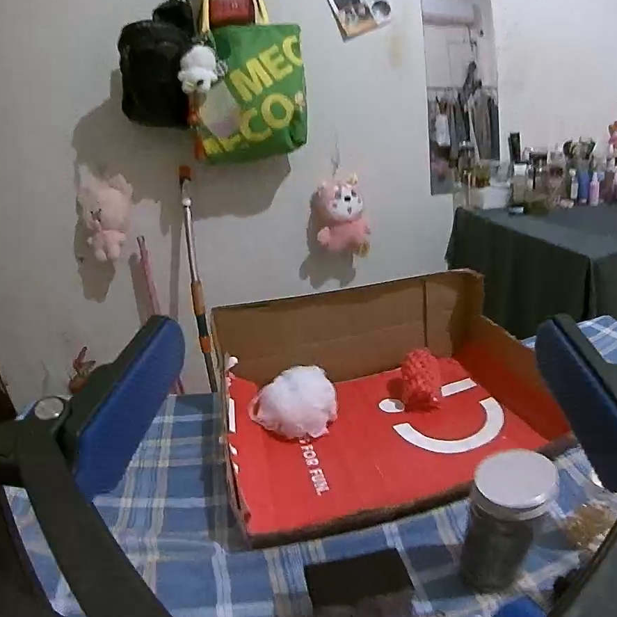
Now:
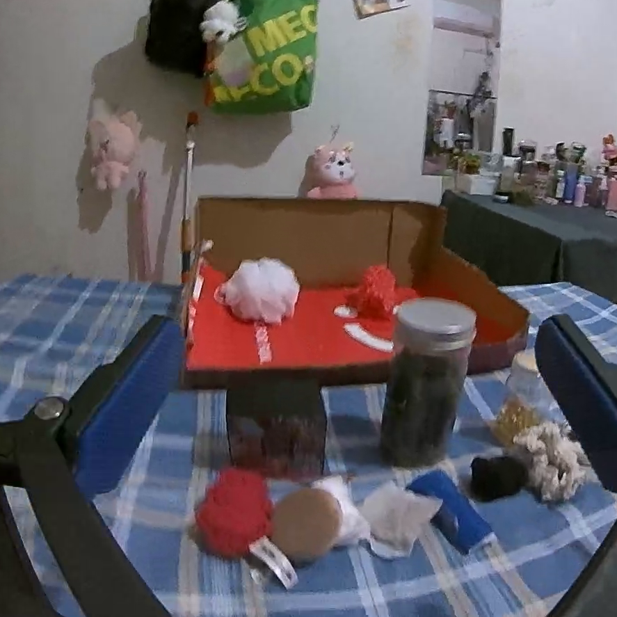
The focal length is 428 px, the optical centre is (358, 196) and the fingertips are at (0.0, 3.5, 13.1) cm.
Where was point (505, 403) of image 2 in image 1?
[578, 513]
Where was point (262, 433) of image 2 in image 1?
[350, 611]
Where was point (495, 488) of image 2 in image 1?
[565, 589]
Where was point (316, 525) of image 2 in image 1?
out of view
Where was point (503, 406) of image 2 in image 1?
[578, 514]
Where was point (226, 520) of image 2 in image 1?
out of view
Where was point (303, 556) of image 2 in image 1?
out of view
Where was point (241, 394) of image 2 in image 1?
[323, 585]
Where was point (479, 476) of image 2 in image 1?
[557, 589]
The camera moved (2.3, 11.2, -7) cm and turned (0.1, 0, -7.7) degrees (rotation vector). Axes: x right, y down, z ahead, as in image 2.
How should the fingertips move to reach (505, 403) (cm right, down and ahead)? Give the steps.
Match in image 1: (578, 513)
Lens distortion: too large to triangulate
Estimated depth ≈ 31.7 cm
Right of the camera ≈ 12.4 cm
Down from the camera ≈ 17.6 cm
From the fingertips = (right, down, depth) − fingertips = (12.4, 17.6, 31.7) − (0.0, 3.5, 13.1) = (12.4, 14.1, 18.6) cm
Between the fingers? no
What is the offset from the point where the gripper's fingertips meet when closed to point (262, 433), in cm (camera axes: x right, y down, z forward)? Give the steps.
Match in image 1: (350, 611)
Lens distortion: too large to triangulate
Estimated depth ≈ 25.0 cm
Right of the camera ≈ -6.4 cm
Down from the camera ≈ 15.9 cm
From the fingertips = (right, down, depth) − fingertips = (-6.4, 15.9, 25.0) − (0.0, 3.5, 13.1) = (-6.4, 12.4, 11.9) cm
Between the fingers? no
